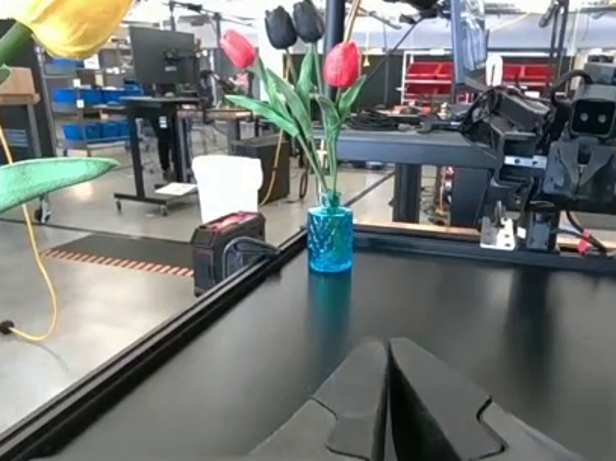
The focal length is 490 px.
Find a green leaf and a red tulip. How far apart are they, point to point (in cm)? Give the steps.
Green leaf: at (253, 106), depth ≈ 61.1 cm
Red tulip: at (341, 70), depth ≈ 48.4 cm
Offset across the image ≈ 11.0 cm
Depth offset = 61.1 - 48.4 = 12.7 cm
Total distance = √(offset across the image² + depth offset²) = √(11.0² + 12.7²) = 16.8 cm
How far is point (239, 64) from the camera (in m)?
0.601
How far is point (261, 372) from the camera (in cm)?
43.5
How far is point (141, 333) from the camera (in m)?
2.243
